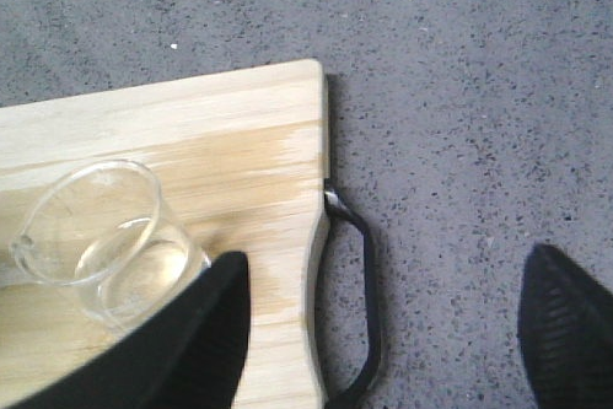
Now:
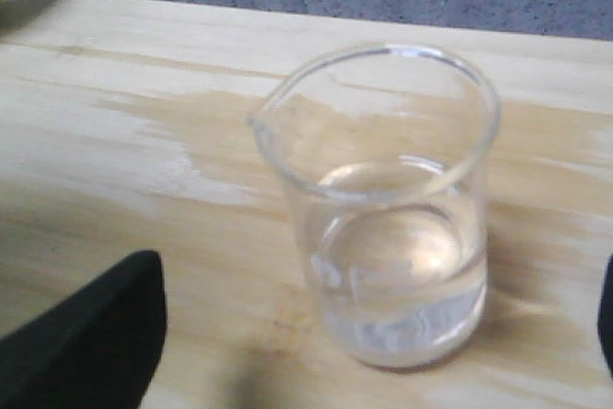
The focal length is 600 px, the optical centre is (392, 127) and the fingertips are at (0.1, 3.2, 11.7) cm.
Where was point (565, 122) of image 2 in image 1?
[262, 138]
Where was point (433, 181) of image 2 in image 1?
[144, 233]
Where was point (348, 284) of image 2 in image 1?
[128, 309]
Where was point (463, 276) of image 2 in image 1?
[184, 277]
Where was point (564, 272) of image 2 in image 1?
[265, 247]
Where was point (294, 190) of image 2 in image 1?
[58, 286]
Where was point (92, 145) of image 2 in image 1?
out of view
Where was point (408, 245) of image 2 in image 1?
[159, 268]
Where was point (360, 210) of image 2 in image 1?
[111, 273]
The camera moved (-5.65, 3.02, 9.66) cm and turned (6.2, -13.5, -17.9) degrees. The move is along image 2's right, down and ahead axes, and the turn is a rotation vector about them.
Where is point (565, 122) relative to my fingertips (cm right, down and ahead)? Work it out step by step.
Match in image 1: (262, 138)
Lens distortion: small
Corrected for the turn = (262, 138) rotated by (-6.2, 13.5, 17.9) degrees = (396, 183)
Shift in x = 396 − 565 = -169 px
Pixels from centre = 396 − 392 = 4 px
Depth = (focal length × move right − pixels from centre × move ahead) ÷ shift = (600 × (-5.65) − 4 × 9.66) ÷ (-169) = (-3390 − 38.64) ÷ (-169) = -3428.64 ÷ (-169) = 20.3 cm
Right of the camera = (x − centre x) × depth ÷ focal length = (565 − 392) × 20.3 ÷ 600 = 5.9 cm
Down from the camera = (y − centre y) × depth ÷ focal length = (122 − 127) × 20.3 ÷ 600 = -0.2 cm
Offset = (right, down, depth) − fingertips = (5.9, -0.2, 20.3) − (0.1, 3.2, 11.7) = (5.8, -3.4, 8.6) cm
Between the fingers? no
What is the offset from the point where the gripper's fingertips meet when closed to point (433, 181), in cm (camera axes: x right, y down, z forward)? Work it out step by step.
Match in image 1: (144, 233)
Lens distortion: small
Corrected for the turn = (144, 233) rotated by (-6.2, 13.5, 17.9) degrees = (264, 234)
Shift in x = 264 − 433 = -169 px
Pixels from centre = 264 − 392 = -128 px
Depth = (focal length × move right − pixels from centre × move ahead) ÷ shift = (600 × (-5.65) − (-128) × 9.66) ÷ (-169) = (-3390 − (-1236.48)) ÷ (-169) = -2153.52 ÷ (-169) = 12.7 cm
Right of the camera = (x − centre x) × depth ÷ focal length = (433 − 392) × 12.7 ÷ 600 = 0.9 cm
Down from the camera = (y − centre y) × depth ÷ focal length = (181 − 127) × 12.7 ÷ 600 = 1.1 cm
Offset = (right, down, depth) − fingertips = (0.9, 1.1, 12.7) − (0.1, 3.2, 11.7) = (0.8, -2.1, 1.0) cm
Between the fingers? no
